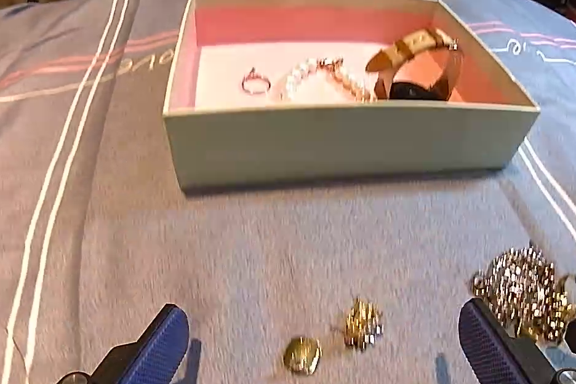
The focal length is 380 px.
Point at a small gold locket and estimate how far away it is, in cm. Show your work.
Location: (301, 354)
Endpoints: (283, 350), (319, 361)
Apparent size = √((319 − 283)² + (361 − 350)²) = 38 px
Real size ≈ 1.4 cm
Depth = focal length × real size ÷ apparent size = 380 × 1.4 ÷ 38 = 14.0 cm
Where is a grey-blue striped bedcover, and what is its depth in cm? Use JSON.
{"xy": [17, 187], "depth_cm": 17.8}
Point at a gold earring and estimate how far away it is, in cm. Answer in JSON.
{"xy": [363, 324], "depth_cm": 14.3}
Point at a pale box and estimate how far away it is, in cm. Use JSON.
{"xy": [349, 144], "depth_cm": 18.2}
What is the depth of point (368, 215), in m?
0.19
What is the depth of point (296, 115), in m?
0.16
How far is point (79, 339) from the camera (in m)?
0.13
